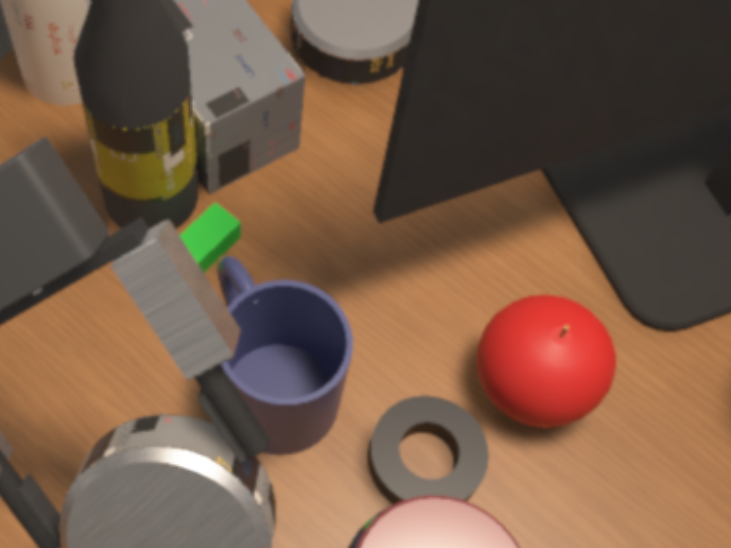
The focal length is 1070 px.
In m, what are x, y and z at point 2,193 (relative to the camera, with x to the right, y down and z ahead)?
(-0.127, -0.029, 0.362)

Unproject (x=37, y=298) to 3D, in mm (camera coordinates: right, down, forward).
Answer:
(-120, 9, 382)

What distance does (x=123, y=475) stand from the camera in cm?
39.8

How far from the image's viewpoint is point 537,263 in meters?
0.67

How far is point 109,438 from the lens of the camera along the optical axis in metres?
0.42

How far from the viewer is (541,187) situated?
2.276 feet

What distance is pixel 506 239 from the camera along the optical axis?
2.210 ft

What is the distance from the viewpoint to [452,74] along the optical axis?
1.516ft

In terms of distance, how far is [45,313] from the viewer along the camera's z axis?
61.9 cm

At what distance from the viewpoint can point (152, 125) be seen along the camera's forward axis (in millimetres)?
550

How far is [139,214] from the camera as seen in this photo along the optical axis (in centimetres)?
62.6
